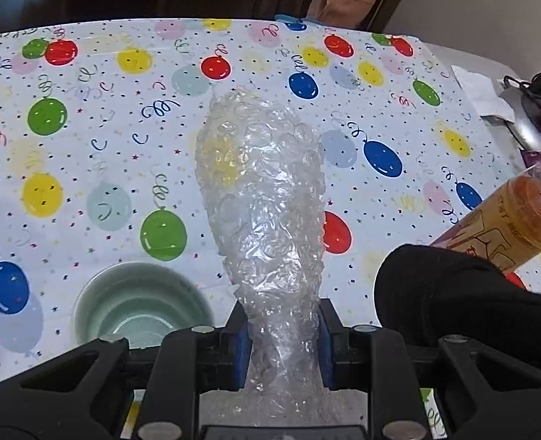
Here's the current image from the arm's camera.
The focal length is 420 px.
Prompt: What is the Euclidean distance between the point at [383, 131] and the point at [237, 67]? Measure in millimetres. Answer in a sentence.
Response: They're about 189 mm apart.

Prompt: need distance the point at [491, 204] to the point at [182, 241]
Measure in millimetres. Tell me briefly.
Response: Around 251 mm.

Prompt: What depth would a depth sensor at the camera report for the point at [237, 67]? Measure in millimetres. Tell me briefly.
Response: Somewhere near 466 mm.

